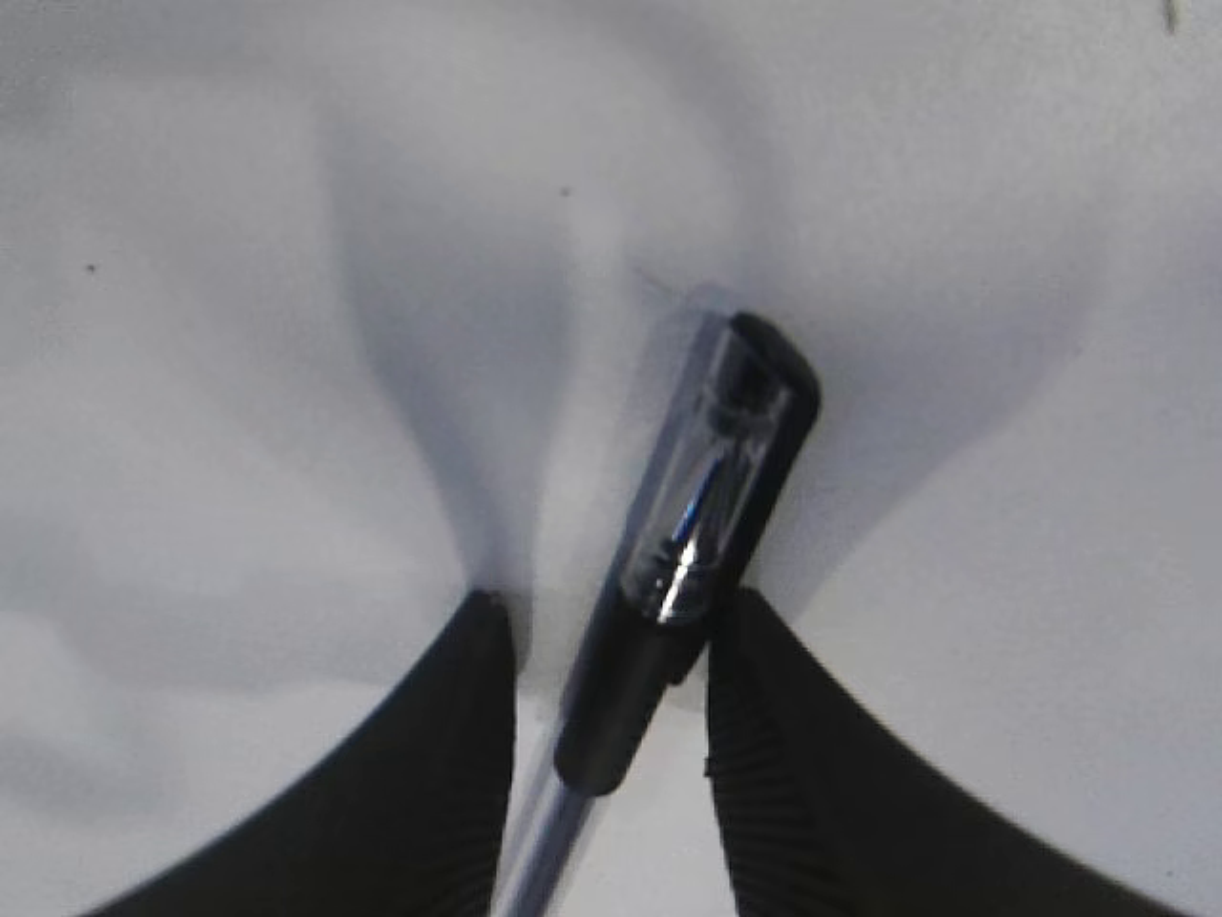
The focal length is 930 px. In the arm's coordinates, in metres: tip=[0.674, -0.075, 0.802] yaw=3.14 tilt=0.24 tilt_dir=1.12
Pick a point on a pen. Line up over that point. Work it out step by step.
Pen: pixel (676, 574)
Spot straight below the gripper: (605, 620)
Error right in the picture ≈ 0.009 m
Error up in the picture ≈ 0.014 m
Picture right, in the arm's axes = (cos(yaw), sin(yaw)) = (cos(3.14), sin(3.14)) = (-1.000, 0.002)
Picture up, in the arm's axes = (-sin(yaw), cos(yaw)) = (-0.002, -1.000)
Move = error right × picture right + error up × picture up = 0.009 × (-1.000, 0.002) + 0.014 × (-0.002, -1.000) = (-0.009, -0.014) m
Target = tip + move = (0.674, -0.075) + (-0.009, -0.014) = (0.665, -0.089) m
Distance to move = √((-0.009)² + (-0.014)²) = 0.017 m
Lined up before the move (within 0.02 m)? 0.017 < 0.02, so yes
